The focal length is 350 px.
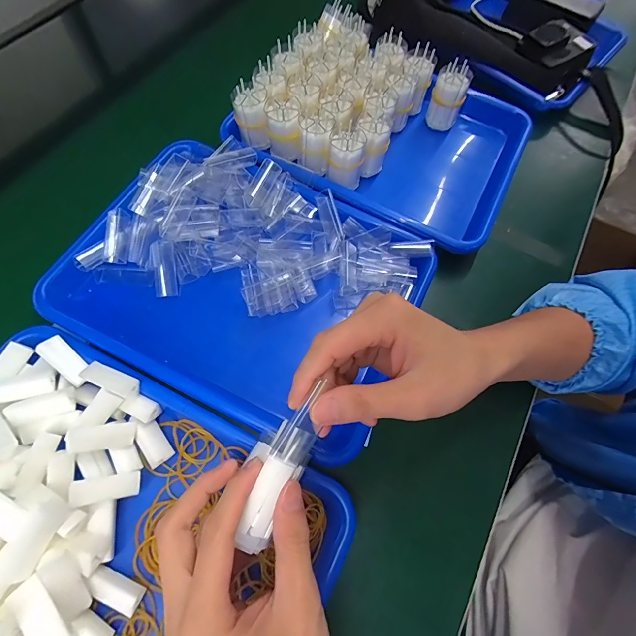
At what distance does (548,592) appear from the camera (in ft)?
1.09

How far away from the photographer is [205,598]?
0.17 meters

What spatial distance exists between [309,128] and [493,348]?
28.7 cm

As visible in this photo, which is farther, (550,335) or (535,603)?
(535,603)

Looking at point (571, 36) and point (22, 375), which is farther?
point (571, 36)

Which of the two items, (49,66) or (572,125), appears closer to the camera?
(572,125)

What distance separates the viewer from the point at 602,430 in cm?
36.0

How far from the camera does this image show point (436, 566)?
0.995 ft

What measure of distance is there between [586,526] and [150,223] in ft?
1.75

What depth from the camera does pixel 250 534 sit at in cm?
19.9

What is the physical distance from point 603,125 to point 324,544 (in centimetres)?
64.4

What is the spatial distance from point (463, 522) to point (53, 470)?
348mm

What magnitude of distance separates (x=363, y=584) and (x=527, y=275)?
13.90 inches

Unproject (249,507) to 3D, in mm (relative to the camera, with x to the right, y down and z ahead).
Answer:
(-40, 111, 204)

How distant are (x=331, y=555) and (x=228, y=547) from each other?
4.64 inches

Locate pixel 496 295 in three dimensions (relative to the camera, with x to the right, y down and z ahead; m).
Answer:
(0.199, -0.026, 0.388)

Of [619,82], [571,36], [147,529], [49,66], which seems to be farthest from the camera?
[49,66]

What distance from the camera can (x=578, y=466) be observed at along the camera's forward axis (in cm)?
35.1

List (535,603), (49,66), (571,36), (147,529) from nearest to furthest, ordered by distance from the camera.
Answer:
(147,529) → (535,603) → (571,36) → (49,66)

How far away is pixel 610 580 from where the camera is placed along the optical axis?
0.32 meters

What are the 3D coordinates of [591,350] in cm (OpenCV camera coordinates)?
(22.5, 2.6, 28.5)

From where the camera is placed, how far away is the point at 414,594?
0.29 meters

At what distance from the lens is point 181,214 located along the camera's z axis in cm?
35.9
